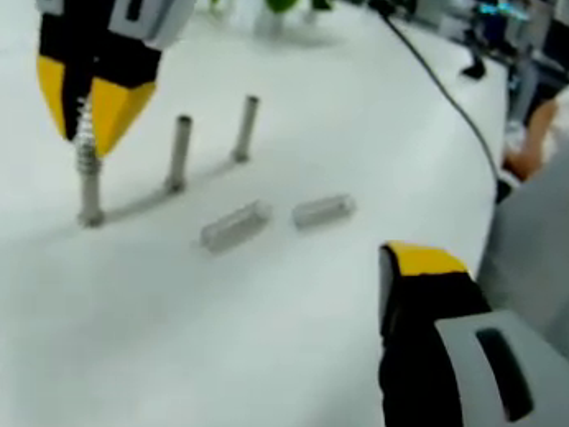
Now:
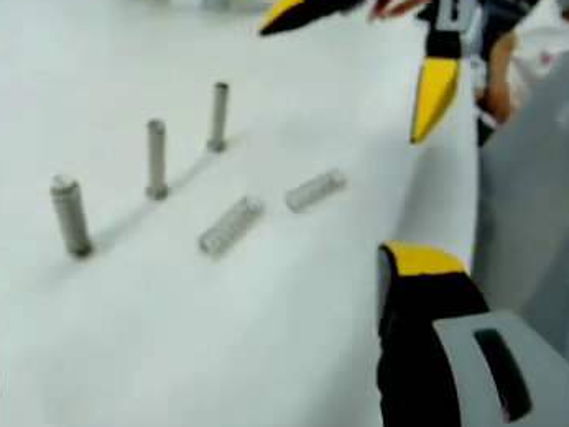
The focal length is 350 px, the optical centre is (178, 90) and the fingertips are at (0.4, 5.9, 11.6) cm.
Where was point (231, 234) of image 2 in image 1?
[235, 234]
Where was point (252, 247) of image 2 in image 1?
[252, 249]
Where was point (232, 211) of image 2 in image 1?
[242, 211]
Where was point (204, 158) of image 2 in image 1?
[225, 164]
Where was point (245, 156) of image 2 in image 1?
[265, 170]
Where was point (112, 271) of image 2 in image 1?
[119, 247]
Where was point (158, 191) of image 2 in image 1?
[176, 183]
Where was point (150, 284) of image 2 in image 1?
[149, 263]
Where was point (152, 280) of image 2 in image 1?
[152, 259]
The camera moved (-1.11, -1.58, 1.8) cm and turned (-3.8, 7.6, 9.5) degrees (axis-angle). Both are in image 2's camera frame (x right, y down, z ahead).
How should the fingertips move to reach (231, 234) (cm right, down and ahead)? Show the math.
Match in image 1: (235, 234)
Lens distortion: small
Corrected for the turn = (235, 234) rotated by (3.8, -7.6, -9.5) degrees = (208, 198)
Parallax in y = 198 - 234 = -36 px
Pixels from centre = 198 - 90 = 108 px
Depth = (focal length × move down - pixels from centre × move ahead) / parallax = (350 × (-1.58) - 108 × 1.8) / (-36) = (-553 - 194.4) / (-36) = -747.4 / (-36) = 20.8 cm
Right of the camera ≈ 3.4 cm
Down from the camera ≈ 9.2 cm
Offset = (right, down, depth) - fingertips = (3.4, 9.2, 20.8) - (0.4, 5.9, 11.6) = (3.0, 3.3, 9.2) cm
Between the fingers? no
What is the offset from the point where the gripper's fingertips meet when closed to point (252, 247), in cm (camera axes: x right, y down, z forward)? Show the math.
Match in image 1: (252, 249)
Lens distortion: large, but it has little effect on this depth
Corrected for the turn = (252, 249) rotated by (3.8, -7.6, -9.5) degrees = (225, 209)
Parallax in y = 209 - 247 = -38 px
Pixels from centre = 209 - 90 = 119 px
Depth = (focal length × move down - pixels from centre × move ahead) / parallax = (350 × (-1.58) - 119 × 1.8) / (-38) = (-553 - 214.2) / (-38) = -767.2 / (-38) = 20.2 cm
Right of the camera ≈ 4.7 cm
Down from the camera ≈ 9.9 cm
Offset = (right, down, depth) - fingertips = (4.7, 9.9, 20.2) - (0.4, 5.9, 11.6) = (4.3, 4.0, 8.6) cm
Between the fingers? no
